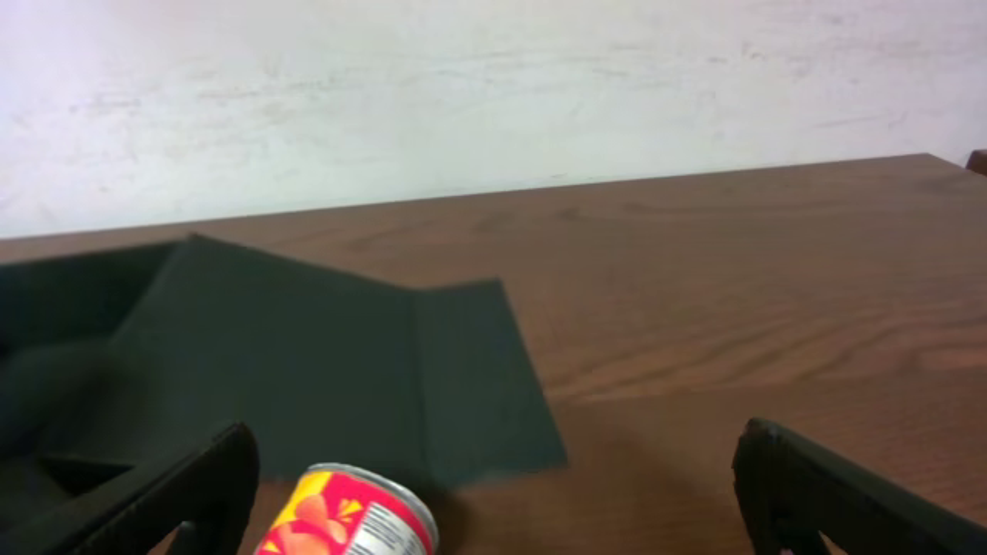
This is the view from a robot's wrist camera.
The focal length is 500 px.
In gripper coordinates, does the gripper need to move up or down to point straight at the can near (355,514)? down
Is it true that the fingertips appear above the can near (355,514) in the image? yes
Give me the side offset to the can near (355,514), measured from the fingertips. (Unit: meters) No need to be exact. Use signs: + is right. -0.05
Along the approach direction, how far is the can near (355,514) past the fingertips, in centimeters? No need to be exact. 6
